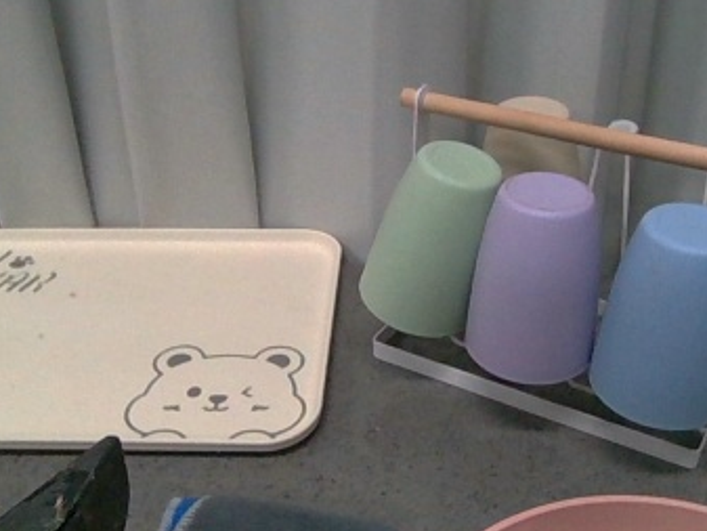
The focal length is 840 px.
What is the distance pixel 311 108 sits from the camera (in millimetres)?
666

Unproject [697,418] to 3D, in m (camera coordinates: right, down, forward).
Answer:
(0.185, 0.082, 0.441)

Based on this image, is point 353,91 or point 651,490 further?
point 353,91

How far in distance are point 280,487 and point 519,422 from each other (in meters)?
0.16

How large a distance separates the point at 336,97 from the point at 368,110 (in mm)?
27

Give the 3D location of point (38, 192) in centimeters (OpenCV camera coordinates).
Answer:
(-26.9, -6.3, 72.5)

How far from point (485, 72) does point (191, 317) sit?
0.30 meters

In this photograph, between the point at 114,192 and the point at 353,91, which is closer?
the point at 353,91

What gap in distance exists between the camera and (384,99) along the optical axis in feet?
2.07

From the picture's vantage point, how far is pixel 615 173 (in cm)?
54.6

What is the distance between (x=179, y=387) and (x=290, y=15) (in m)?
0.29

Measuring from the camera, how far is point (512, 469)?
1.633 ft

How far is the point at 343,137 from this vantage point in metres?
0.67

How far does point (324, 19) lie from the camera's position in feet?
2.04

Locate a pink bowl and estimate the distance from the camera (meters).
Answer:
[613, 500], 0.338 meters

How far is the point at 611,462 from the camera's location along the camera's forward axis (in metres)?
0.50

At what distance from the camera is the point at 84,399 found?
56.0 cm

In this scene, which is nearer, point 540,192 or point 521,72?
point 540,192
